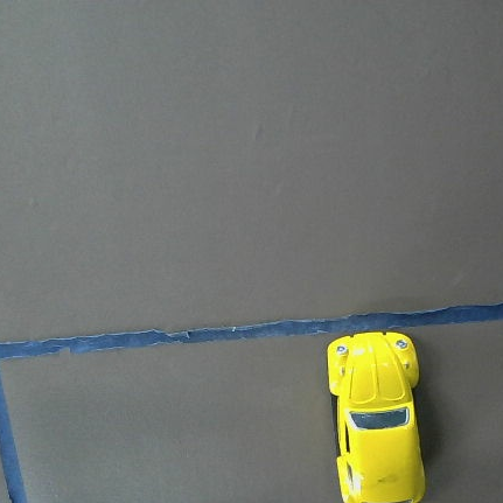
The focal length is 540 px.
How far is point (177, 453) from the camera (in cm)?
31.4
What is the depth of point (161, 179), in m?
0.285
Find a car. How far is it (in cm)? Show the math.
Location: (375, 370)
Opposite edges: (336, 428), (416, 423)
Size in pixels = sqrt((416 - 336)^2 + (428 - 423)^2) = 80 px
True size: about 4.2 cm
Depth = focal length * true size / size in pixels = 540 * 4.2 / 80 = 28.4 cm
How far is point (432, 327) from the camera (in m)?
0.299
